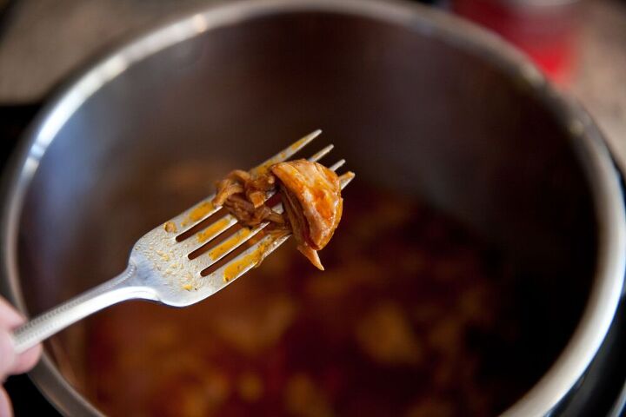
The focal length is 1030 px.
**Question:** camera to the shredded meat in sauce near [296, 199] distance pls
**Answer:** 349 millimeters

